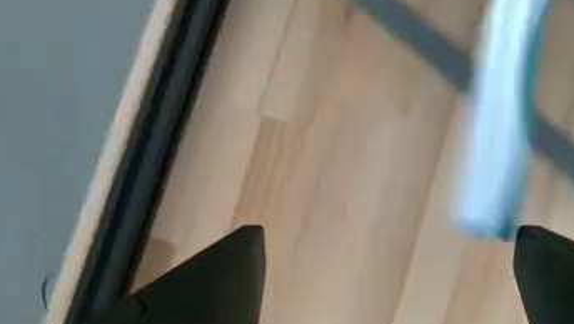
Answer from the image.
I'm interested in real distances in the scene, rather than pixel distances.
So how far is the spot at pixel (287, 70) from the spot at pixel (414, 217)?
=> 98 mm
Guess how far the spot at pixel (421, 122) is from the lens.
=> 260 mm
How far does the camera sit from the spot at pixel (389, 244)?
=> 257 mm
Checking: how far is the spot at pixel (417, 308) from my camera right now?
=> 251 mm
